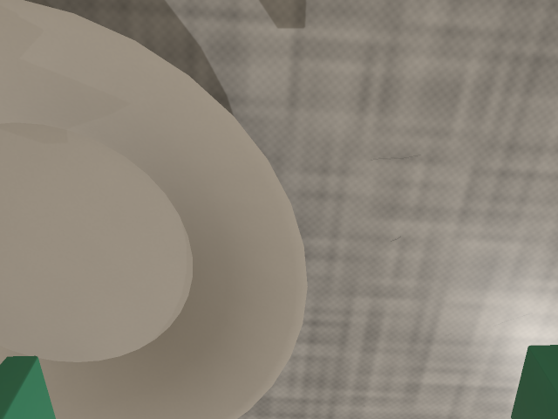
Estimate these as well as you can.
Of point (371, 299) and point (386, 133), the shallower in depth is point (386, 133).
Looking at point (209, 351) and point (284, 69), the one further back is point (209, 351).
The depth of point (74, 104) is twelve centimetres.
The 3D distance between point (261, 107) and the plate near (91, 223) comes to five centimetres.
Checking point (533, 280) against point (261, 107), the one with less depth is point (261, 107).
